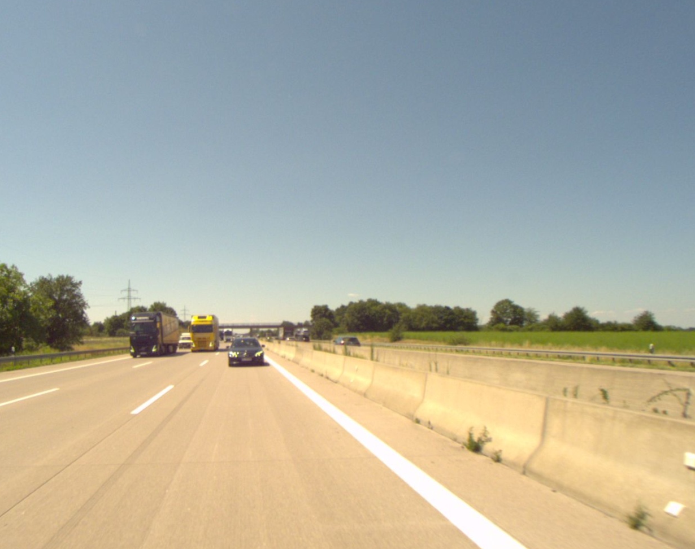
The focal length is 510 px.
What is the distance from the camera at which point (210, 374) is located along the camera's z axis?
824 inches

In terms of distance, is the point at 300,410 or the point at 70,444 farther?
the point at 300,410

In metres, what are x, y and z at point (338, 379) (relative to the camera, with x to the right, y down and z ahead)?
(-0.41, 3.26, 15.97)

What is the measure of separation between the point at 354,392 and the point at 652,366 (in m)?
23.5

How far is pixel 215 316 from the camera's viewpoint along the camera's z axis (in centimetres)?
5483

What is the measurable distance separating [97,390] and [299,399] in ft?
23.3

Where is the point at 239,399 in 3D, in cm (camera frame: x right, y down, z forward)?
(-283, 319, 1265)

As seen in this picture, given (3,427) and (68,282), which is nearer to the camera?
(3,427)

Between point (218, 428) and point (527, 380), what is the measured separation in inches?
231

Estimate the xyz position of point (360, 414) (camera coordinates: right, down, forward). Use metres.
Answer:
(0.18, 2.82, 10.35)

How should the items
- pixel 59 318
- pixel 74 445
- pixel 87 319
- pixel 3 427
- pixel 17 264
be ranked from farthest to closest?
pixel 87 319
pixel 59 318
pixel 17 264
pixel 3 427
pixel 74 445

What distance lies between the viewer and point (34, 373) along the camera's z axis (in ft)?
75.8

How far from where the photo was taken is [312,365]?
2213 centimetres

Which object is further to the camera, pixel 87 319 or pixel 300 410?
pixel 87 319

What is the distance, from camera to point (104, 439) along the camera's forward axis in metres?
7.59

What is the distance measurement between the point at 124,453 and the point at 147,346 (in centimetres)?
3602

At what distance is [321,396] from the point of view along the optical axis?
13.3m

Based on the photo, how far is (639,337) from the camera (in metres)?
58.2

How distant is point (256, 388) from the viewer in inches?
603

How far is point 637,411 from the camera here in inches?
307

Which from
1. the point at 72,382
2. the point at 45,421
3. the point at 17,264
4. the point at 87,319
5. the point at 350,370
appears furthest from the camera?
the point at 87,319

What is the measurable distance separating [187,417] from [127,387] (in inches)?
290

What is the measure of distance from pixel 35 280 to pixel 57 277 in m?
2.43
